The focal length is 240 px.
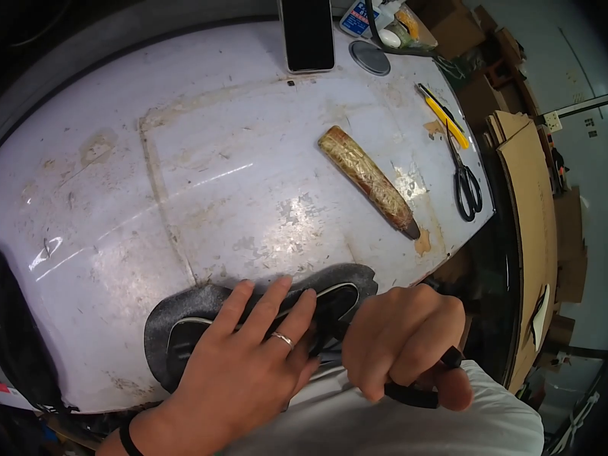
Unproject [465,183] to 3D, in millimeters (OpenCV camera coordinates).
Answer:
(308, -82, 364)

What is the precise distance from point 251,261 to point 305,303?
7.4cm

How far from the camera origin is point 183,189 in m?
0.220

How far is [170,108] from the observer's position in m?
0.215

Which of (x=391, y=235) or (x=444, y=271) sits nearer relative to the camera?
(x=391, y=235)

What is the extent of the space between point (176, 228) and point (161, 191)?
0.044 meters

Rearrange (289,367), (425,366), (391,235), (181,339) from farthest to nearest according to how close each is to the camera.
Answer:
(391,235)
(181,339)
(289,367)
(425,366)

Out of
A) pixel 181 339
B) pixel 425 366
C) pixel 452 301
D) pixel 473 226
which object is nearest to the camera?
pixel 425 366

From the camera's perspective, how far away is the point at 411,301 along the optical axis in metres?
0.147

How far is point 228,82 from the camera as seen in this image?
23.8cm

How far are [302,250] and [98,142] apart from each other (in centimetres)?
28.3

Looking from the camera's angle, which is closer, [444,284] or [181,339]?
[181,339]

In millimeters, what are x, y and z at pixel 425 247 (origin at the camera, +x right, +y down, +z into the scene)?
(184, 30, 320)

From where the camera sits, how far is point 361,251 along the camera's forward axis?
0.929ft

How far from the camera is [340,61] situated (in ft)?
0.961

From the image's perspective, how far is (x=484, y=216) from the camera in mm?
396

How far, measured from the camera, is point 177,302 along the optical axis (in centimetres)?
19.7

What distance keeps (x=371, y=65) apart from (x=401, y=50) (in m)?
0.114

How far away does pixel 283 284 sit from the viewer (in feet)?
0.725

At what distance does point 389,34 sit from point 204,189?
45.6 centimetres

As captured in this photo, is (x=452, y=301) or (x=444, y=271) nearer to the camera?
(x=452, y=301)

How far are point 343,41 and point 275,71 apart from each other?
157 millimetres

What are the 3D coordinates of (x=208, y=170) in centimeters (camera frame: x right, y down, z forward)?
(-10.1, -6.1, 22.9)
